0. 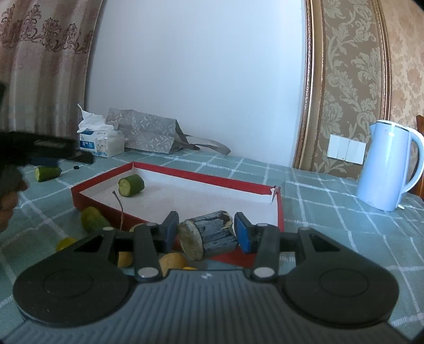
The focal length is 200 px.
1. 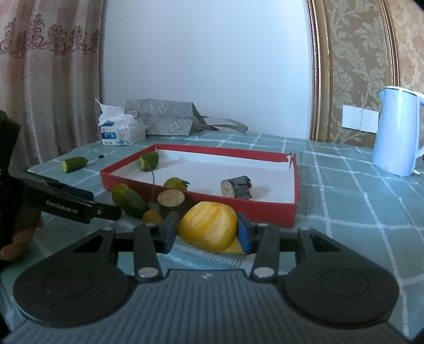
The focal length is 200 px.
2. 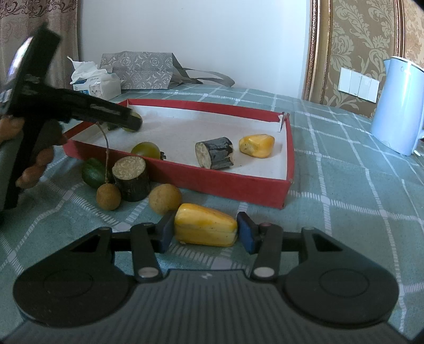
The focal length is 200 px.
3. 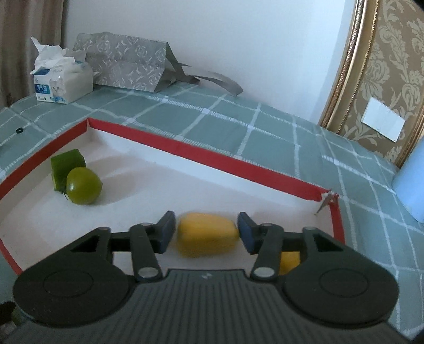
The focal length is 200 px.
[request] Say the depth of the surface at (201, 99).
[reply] Approx. 16.3 inches
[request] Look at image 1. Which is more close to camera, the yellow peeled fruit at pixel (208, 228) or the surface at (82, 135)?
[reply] The yellow peeled fruit at pixel (208, 228)
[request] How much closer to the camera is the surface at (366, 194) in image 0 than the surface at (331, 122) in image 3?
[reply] 3.6 inches
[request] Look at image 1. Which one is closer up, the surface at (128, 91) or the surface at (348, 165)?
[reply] The surface at (348, 165)
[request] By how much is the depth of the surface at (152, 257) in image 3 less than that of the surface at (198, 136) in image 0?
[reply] 33.2 inches
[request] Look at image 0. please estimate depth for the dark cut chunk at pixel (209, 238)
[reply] Approx. 4.7 inches
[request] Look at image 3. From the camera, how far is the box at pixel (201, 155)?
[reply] Approx. 8.4 inches
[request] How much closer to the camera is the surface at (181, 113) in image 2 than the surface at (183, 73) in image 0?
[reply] 19.8 inches
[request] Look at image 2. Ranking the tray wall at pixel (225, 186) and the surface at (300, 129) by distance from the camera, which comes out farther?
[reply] The surface at (300, 129)
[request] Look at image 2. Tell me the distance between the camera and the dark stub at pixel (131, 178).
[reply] Approx. 6.7 inches
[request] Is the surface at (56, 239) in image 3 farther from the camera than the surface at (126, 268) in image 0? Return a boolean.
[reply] False
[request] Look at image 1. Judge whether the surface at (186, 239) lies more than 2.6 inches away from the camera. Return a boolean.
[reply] True
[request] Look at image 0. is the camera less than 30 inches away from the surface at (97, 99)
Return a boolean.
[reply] False
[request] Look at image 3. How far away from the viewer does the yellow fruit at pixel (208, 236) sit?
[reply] Approx. 5.5 inches
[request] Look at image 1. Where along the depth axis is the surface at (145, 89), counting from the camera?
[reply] Approx. 40.1 inches
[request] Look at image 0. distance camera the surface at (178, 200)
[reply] Approx. 13.7 inches
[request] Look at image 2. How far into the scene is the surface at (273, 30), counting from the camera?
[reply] Approx. 23.5 inches
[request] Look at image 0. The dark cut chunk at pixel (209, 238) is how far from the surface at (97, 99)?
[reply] Approx. 49.9 inches
